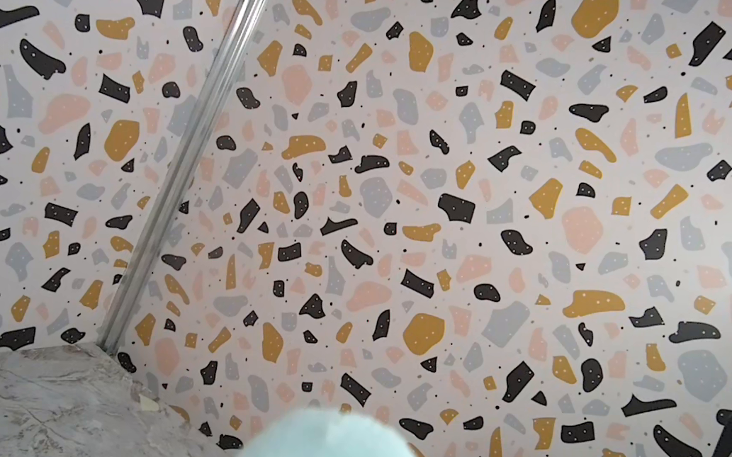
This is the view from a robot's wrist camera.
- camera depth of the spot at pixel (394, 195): 77 centimetres
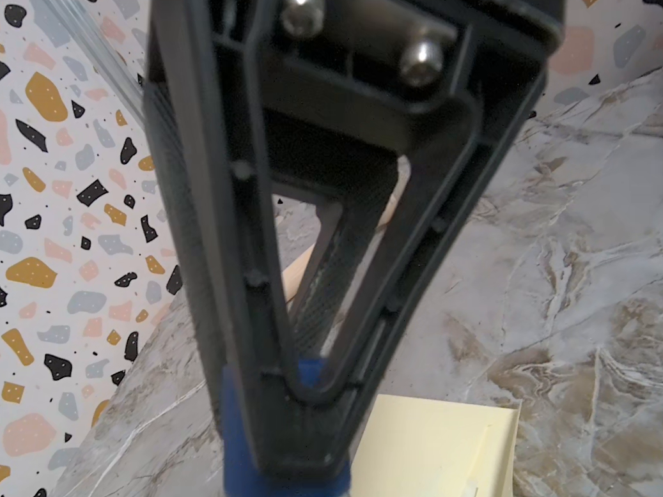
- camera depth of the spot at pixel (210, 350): 9 centimetres
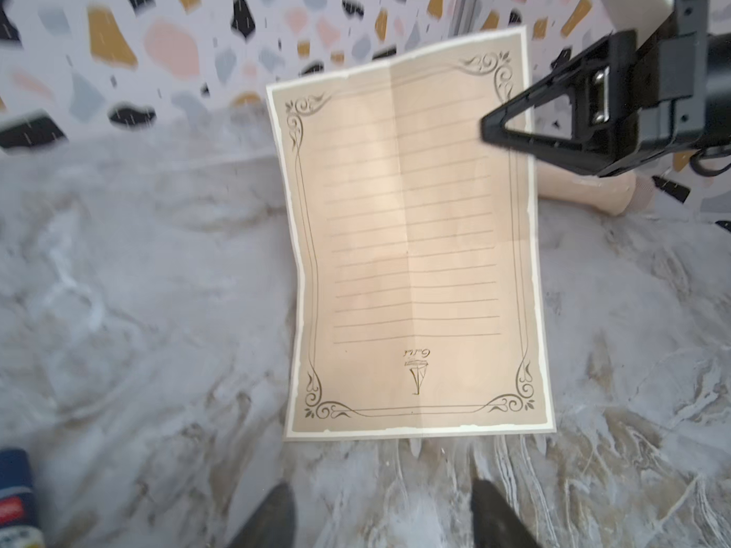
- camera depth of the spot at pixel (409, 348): 25 centimetres
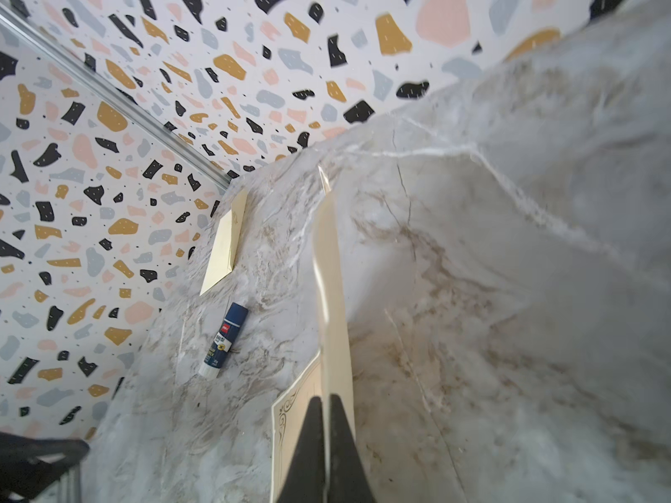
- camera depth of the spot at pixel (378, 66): 40 centimetres
